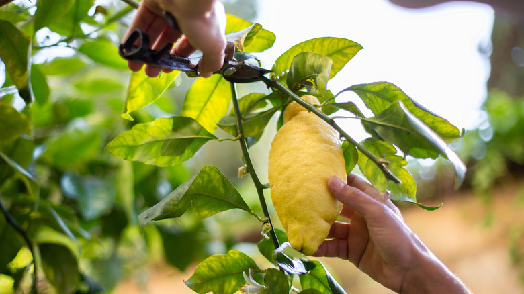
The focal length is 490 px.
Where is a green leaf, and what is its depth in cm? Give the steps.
Pixel: (198, 197)
Opposite edges: (140, 214), (236, 188)
Apparent size = sqrt((236 - 140)**2 + (214 - 188)**2) = 99 px
Physical size ~ 10.8 cm
Depth = focal length * physical size / apparent size = 490 * 10.8 / 99 = 53.5 cm
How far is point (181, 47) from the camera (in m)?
0.548
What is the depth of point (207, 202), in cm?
54.7
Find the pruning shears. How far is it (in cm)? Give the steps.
Pixel: (184, 62)
Opposite edges: (121, 43), (270, 72)
Apparent size = sqrt((270 - 121)**2 + (72 - 43)**2) = 152 px
Physical size ~ 14.9 cm
Depth = focal length * physical size / apparent size = 490 * 14.9 / 152 = 48.0 cm
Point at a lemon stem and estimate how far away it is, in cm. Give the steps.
Pixel: (250, 164)
Opposite edges: (231, 82), (275, 248)
Apparent size = sqrt((275 - 231)**2 + (248 - 82)**2) = 172 px
Physical size ~ 19.5 cm
Depth = focal length * physical size / apparent size = 490 * 19.5 / 172 = 55.6 cm
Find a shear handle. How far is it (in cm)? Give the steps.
Pixel: (152, 54)
Opposite edges: (121, 43), (195, 70)
Apparent size = sqrt((195 - 121)**2 + (70 - 43)**2) = 79 px
Physical size ~ 7.3 cm
Depth = focal length * physical size / apparent size = 490 * 7.3 / 79 = 45.3 cm
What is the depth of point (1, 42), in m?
0.605
